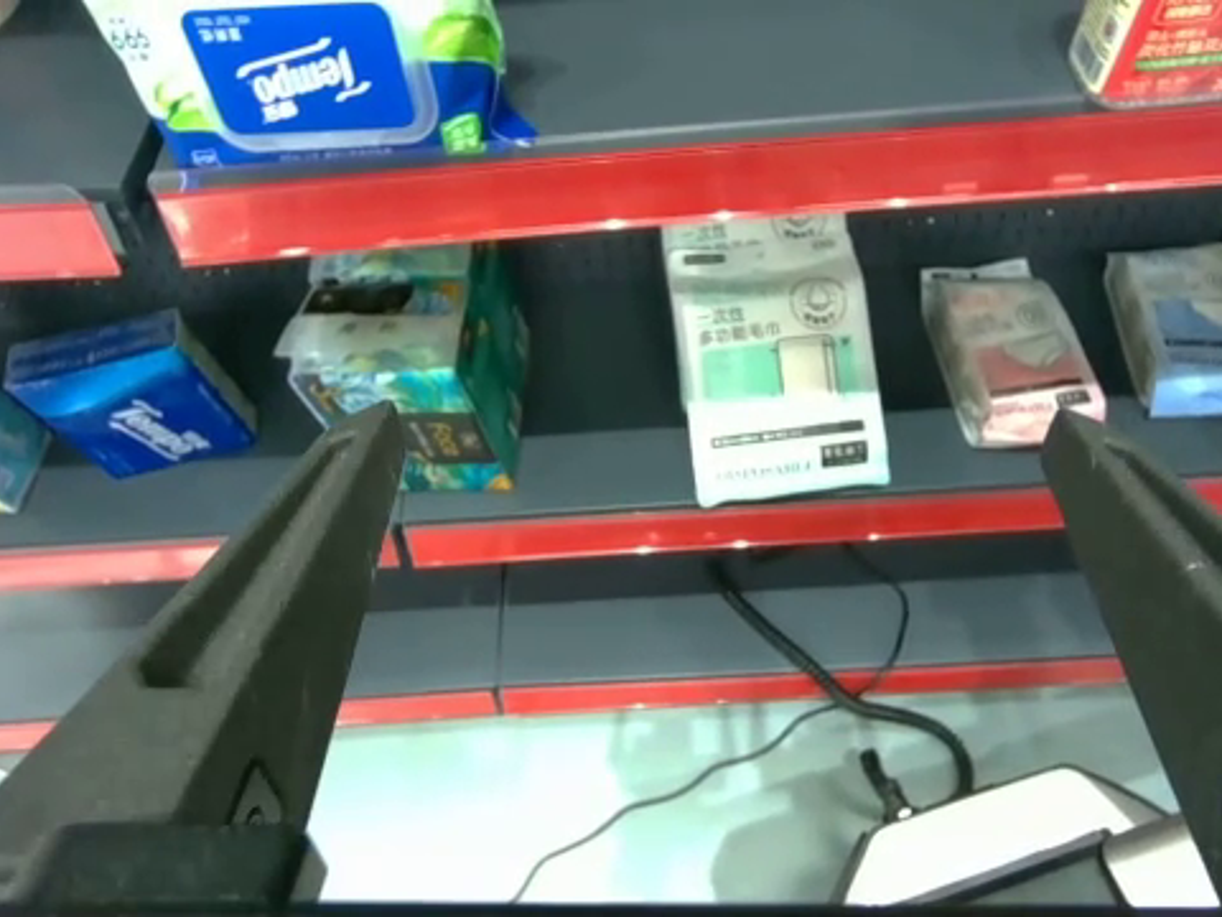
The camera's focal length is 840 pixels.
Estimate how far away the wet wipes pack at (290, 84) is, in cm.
39.3
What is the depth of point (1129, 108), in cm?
41.4
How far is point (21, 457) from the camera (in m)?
0.84
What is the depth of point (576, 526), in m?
0.76
